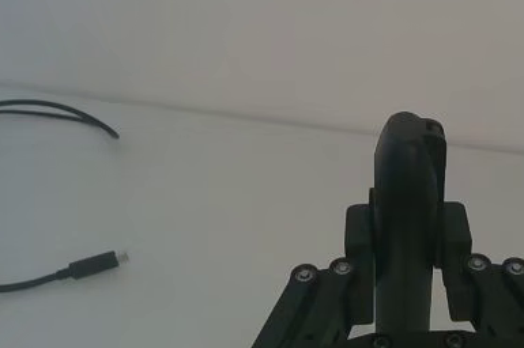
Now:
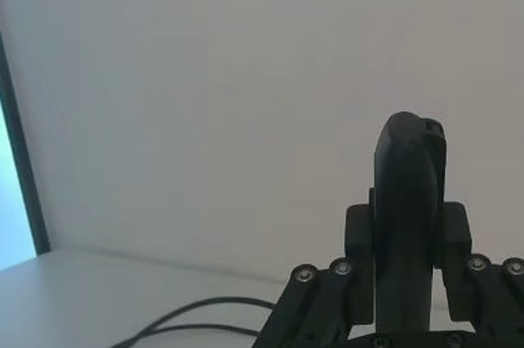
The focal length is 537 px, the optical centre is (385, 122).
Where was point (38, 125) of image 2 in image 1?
out of view
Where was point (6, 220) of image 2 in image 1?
out of view
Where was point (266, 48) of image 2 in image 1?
out of view
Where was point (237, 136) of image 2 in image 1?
out of view
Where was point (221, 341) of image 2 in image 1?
[85, 157]
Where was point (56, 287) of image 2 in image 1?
out of view
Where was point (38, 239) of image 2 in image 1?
out of view
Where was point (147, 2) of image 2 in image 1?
out of view
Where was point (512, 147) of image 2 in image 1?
out of view
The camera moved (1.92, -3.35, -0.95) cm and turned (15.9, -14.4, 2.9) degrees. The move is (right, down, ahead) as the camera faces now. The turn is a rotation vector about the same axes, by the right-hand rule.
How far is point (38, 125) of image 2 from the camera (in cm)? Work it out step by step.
Same point in image 1: out of view, so can't triangulate
Estimated depth ≈ 87.4 cm
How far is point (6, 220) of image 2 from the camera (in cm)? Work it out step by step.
Same point in image 1: out of view, so can't triangulate
Estimated depth ≈ 96.3 cm
